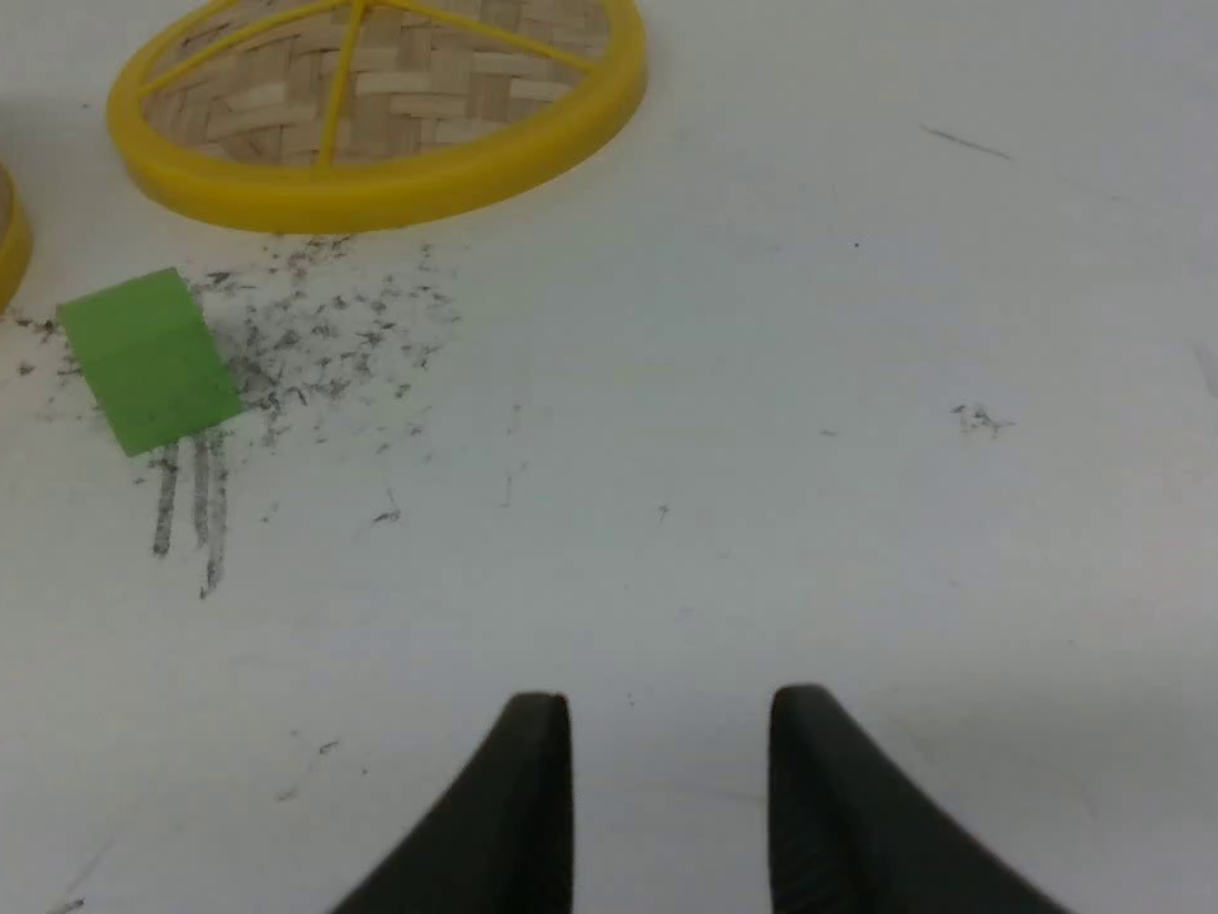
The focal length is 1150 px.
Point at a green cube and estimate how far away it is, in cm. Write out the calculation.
Location: (151, 361)
Opposite edges: (113, 285), (187, 436)
Apparent size = sqrt((187 - 113)^2 + (436 - 285)^2) = 168 px
Real size: about 4.6 cm
Distance = focal length * real size / apparent size = 1150 * 4.6 / 168 = 31.5 cm
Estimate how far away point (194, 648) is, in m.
0.276
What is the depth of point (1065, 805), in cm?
22.8
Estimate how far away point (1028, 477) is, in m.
0.292
